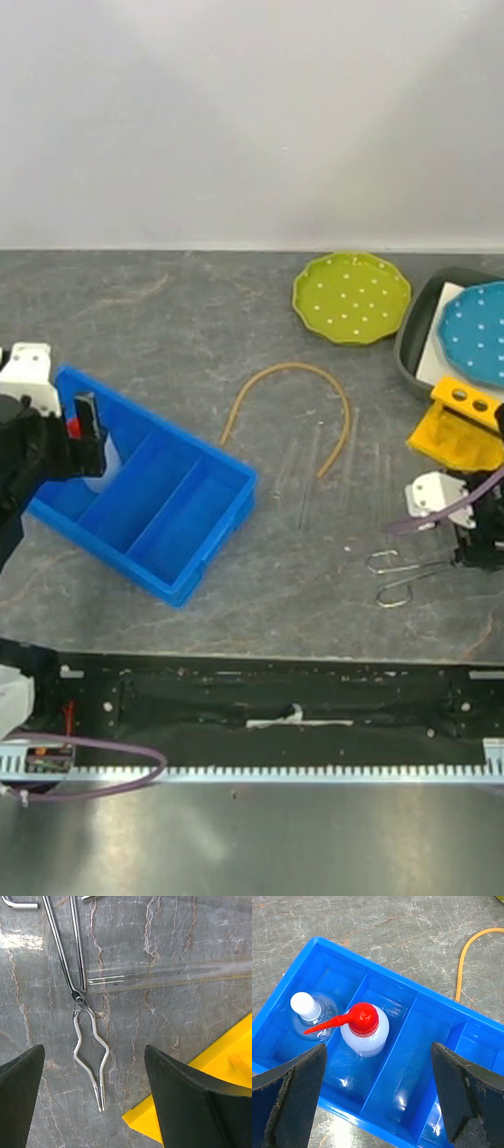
(1) In this image, is the yellow rack near x=223, y=1074 less than 0.2 m from the tips of the fingers?
Solution: Yes.
